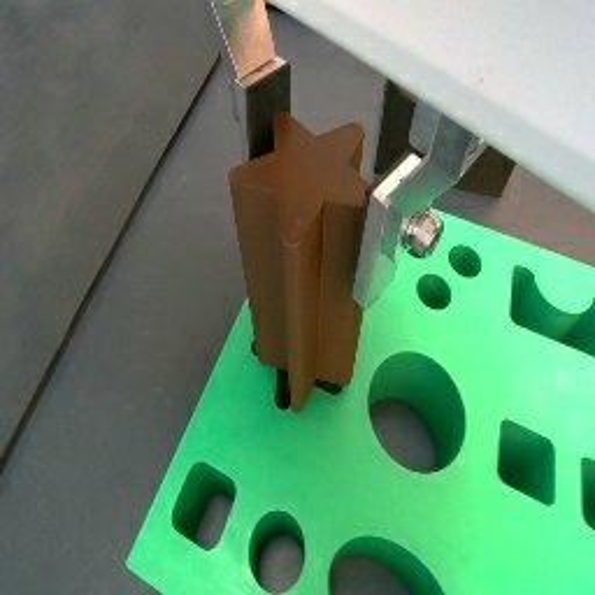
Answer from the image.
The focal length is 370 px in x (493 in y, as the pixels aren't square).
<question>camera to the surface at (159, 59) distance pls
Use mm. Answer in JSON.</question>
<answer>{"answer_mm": 379}</answer>
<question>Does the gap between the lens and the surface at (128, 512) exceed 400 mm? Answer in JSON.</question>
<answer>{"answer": false}</answer>
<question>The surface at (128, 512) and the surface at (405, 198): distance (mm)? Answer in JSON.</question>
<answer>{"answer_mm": 216}</answer>
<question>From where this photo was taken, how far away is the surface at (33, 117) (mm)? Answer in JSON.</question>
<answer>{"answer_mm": 282}</answer>
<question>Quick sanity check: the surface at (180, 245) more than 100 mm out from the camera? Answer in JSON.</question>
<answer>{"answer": true}</answer>
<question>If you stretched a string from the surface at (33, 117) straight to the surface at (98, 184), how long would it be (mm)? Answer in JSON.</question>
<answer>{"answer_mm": 57}</answer>
